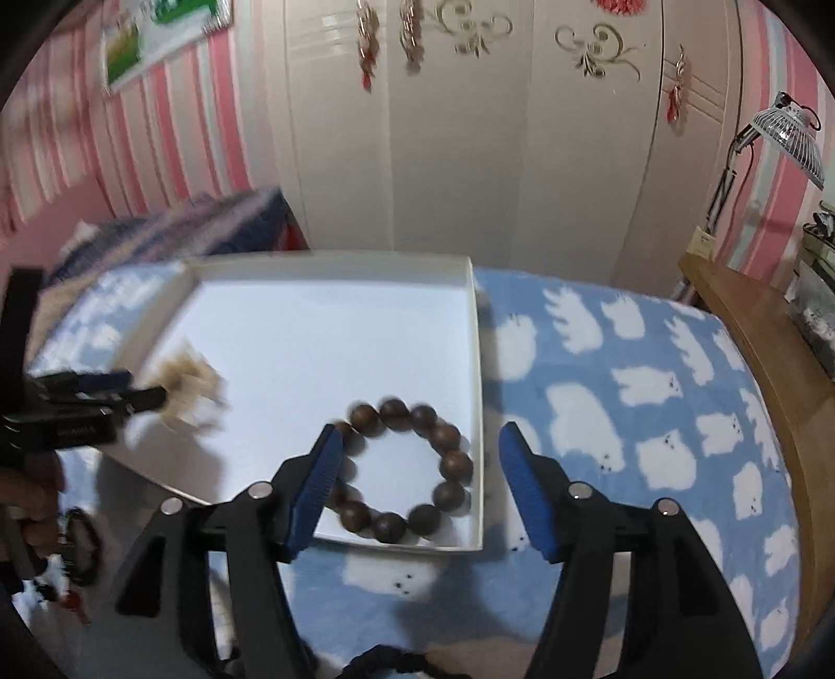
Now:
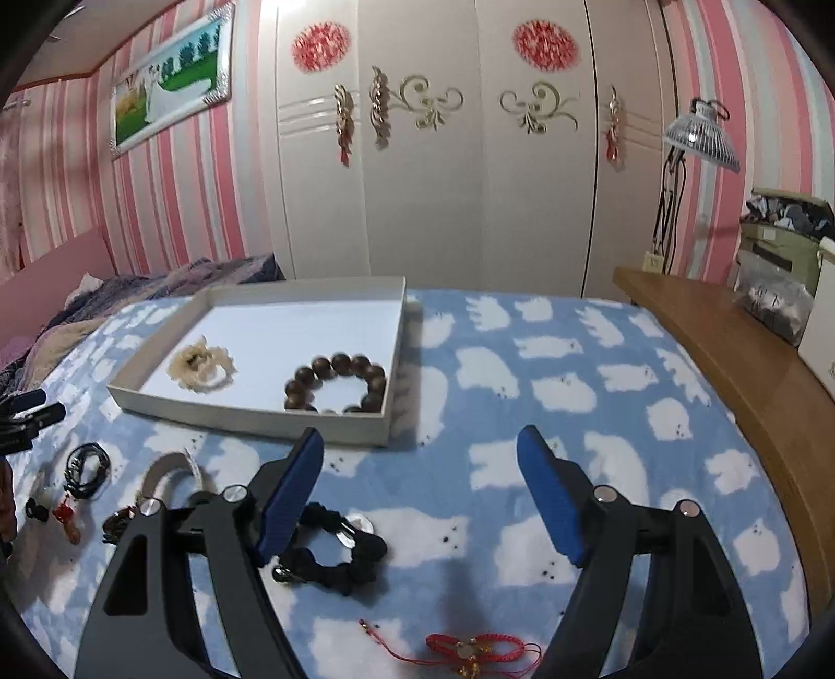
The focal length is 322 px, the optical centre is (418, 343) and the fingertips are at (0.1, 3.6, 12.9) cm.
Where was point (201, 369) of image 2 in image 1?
[184, 398]
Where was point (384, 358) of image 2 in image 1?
[455, 405]
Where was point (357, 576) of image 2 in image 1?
out of view
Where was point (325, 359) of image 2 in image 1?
[369, 407]
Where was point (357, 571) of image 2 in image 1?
out of view
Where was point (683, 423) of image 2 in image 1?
[757, 496]
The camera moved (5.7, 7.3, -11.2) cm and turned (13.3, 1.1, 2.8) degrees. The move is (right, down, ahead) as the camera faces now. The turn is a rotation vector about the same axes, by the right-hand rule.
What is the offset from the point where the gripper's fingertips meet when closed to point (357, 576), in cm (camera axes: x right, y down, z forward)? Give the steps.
Match in image 1: out of view, so can't triangulate
Depth ≈ 13.4 cm
Right of the camera ≈ -3.2 cm
Down from the camera ≈ 12.3 cm
From the fingertips = (right, down, depth) - fingertips = (-3.2, 12.3, 13.4) - (0.1, 3.6, 12.9) = (-3.3, 8.7, 0.5) cm
Between the fingers? no
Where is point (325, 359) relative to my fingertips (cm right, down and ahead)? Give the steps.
Match in image 1: (369, 407)
Lens distortion: small
With the camera's turn undone = (369, 407) rotated by (-13.3, -1.1, -2.8) degrees = (364, 493)
Shift in y = 493 - 359 = 134 px
Pixels from centre = 493 - 343 = 150 px
Depth = (focal length * move down - pixels from centre * move ahead) / shift = (322 * 7.3 - 150 * (-11.2)) / 134 = (2350.6 - (-1680)) / 134 = 4030.6 / 134 = 30.1 cm
Right of the camera ≈ -9.0 cm
Down from the camera ≈ 1.6 cm
From the fingertips = (right, down, depth) - fingertips = (-9.0, 1.6, 30.1) - (0.1, 3.6, 12.9) = (-9.1, -2.0, 17.2) cm
Between the fingers? no
